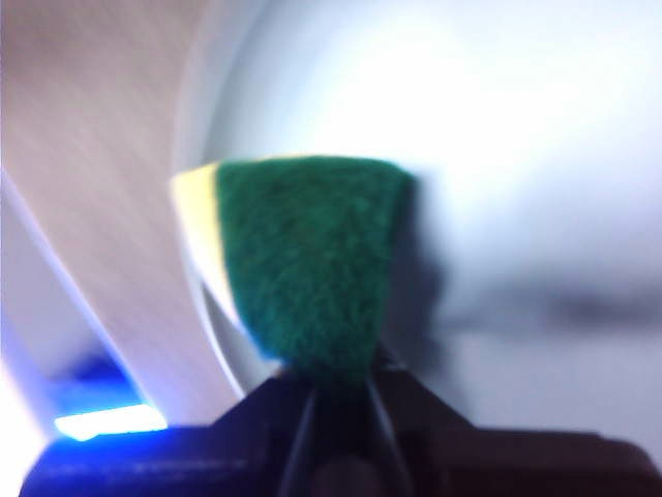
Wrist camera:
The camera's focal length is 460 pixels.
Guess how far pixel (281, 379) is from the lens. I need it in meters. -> approx. 0.097 m
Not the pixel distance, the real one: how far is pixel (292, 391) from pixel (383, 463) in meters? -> approx. 0.022 m
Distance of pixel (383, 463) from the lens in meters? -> approx. 0.082 m
